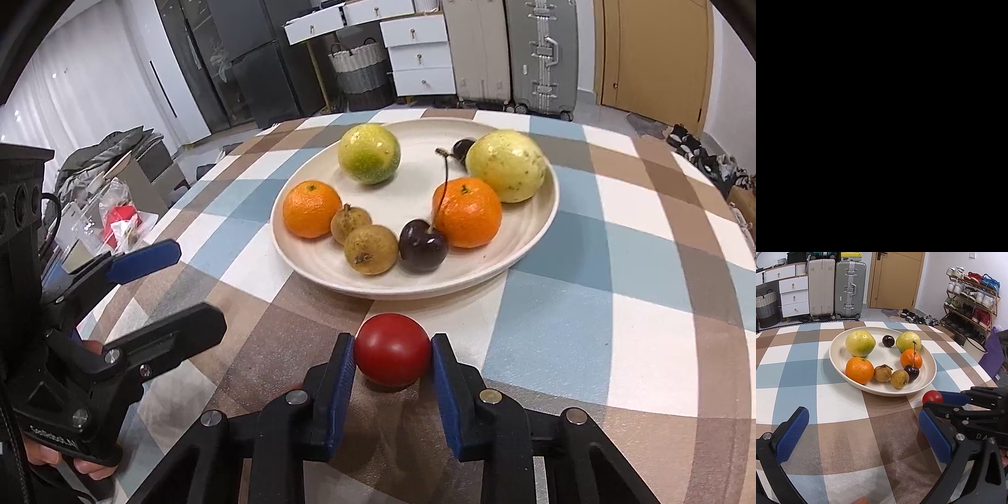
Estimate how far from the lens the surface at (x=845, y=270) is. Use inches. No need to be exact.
approx. 40 inches
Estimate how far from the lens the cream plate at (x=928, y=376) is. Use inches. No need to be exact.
approx. 9 inches
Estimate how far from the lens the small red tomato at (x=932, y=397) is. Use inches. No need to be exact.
approx. 7 inches
